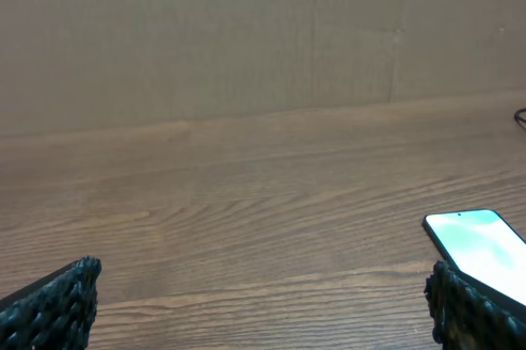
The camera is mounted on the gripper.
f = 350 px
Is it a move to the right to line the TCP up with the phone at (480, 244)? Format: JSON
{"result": true}
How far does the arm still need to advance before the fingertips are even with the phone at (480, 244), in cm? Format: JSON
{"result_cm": 17.6}
